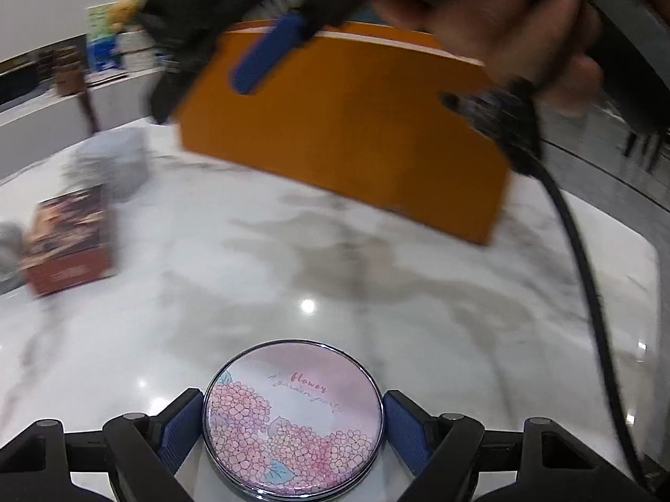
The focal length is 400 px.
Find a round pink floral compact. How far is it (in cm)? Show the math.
Position in the image: (293, 414)
Endpoints: (203, 422), (383, 422)
Span in pixels = 383 − 203 = 180 px
True span ≈ 6.0 cm
Depth = focal length × true span ÷ span in pixels = 400 × 6.0 ÷ 180 = 13.3 cm
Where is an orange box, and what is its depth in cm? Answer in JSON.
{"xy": [350, 117], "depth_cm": 24.3}
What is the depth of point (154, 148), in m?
0.365
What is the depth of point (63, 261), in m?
0.201
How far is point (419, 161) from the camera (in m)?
0.236
